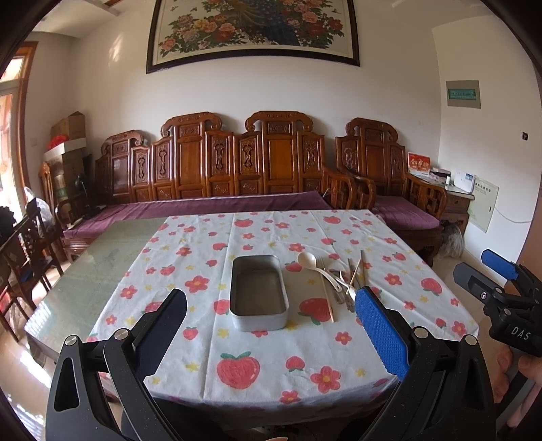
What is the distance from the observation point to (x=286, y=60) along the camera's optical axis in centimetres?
124.0

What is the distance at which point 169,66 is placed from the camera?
1159 millimetres

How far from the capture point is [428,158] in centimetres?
148.3

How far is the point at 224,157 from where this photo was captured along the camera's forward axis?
4.898ft

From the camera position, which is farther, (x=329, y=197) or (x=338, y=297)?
(x=329, y=197)

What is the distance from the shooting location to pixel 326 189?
4.871ft

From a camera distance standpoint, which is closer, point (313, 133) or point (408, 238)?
point (408, 238)

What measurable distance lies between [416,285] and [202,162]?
1.54 meters

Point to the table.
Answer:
(84, 272)

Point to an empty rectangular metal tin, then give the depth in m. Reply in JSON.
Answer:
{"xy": [257, 292], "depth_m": 0.508}

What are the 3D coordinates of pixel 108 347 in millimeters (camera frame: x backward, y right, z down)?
(-53, -63, 45)

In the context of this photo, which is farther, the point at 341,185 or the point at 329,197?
the point at 329,197

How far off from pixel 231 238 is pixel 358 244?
1.515 feet

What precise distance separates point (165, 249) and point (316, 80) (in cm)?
160.6

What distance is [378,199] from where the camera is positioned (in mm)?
1444

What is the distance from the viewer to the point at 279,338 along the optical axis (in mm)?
388

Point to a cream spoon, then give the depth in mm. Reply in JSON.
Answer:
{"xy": [307, 260], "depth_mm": 610}

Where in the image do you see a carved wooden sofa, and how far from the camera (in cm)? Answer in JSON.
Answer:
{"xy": [237, 170], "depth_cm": 151.7}

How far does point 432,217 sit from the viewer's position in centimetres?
114.0

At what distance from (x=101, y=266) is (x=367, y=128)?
195.1 centimetres

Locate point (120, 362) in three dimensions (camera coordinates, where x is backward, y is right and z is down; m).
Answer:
(-0.048, -0.053, 0.046)
